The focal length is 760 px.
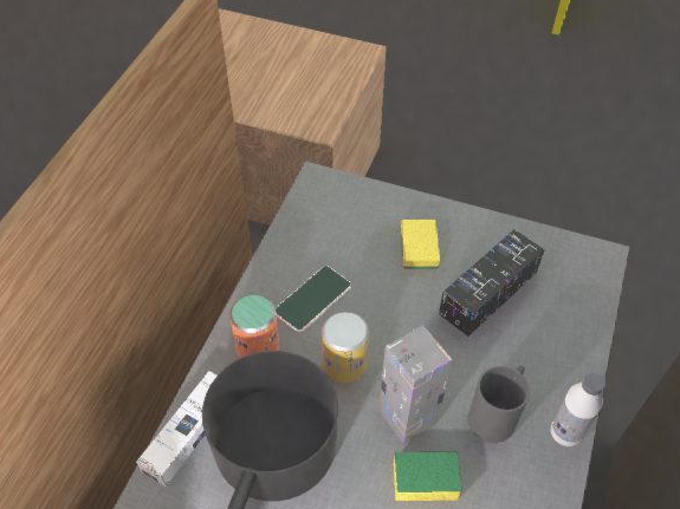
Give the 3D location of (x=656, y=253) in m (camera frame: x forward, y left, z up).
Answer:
(2.436, -1.011, 0.003)

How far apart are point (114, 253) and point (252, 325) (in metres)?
0.267

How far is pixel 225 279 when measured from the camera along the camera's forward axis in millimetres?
1795

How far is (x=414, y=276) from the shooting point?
55.17 inches

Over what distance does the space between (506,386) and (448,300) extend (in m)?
0.184

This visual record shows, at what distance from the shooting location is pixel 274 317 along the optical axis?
121.6cm

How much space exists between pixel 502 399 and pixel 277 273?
0.464 m

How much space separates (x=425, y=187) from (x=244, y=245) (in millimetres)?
942

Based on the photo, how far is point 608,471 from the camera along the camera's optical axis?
1973mm

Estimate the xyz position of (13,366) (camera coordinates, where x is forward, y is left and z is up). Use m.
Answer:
(1.068, 0.462, -0.159)

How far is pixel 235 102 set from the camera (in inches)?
87.94

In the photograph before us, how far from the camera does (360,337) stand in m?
1.188

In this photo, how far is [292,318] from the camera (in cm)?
133.2

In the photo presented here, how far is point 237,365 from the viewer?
116.0 cm

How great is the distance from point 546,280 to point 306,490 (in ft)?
1.938

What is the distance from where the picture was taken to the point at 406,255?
1400 millimetres

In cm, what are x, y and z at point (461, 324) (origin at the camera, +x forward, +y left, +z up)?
(131.1, -21.0, -12.1)
